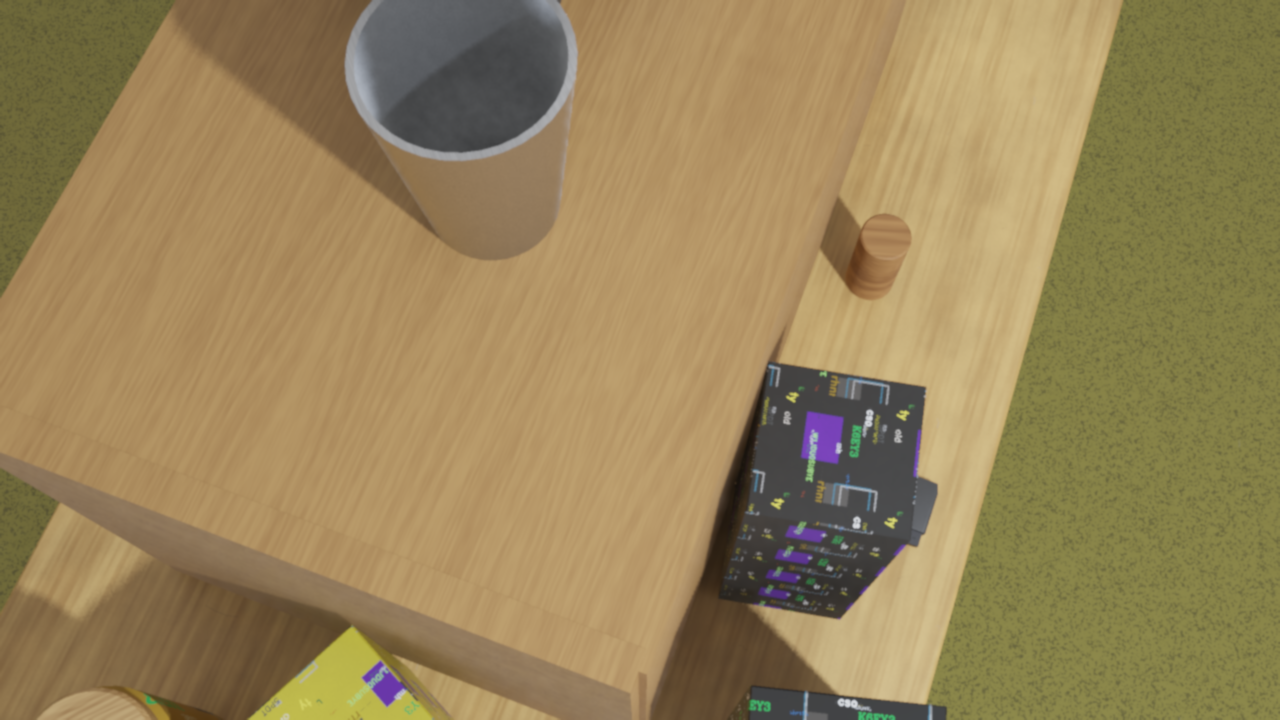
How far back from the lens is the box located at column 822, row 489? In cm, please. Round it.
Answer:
58
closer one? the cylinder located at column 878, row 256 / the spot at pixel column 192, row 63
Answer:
spot at pixel column 192, row 63
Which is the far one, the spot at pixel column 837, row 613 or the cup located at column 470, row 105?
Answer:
spot at pixel column 837, row 613
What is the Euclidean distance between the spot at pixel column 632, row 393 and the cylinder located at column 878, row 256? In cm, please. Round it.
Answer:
32
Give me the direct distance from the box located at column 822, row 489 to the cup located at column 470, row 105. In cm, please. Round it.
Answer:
23
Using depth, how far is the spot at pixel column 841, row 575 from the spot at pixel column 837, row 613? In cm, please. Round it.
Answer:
11
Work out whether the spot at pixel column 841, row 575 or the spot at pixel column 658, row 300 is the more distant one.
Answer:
spot at pixel column 841, row 575
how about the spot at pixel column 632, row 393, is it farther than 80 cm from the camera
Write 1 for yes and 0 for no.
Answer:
0
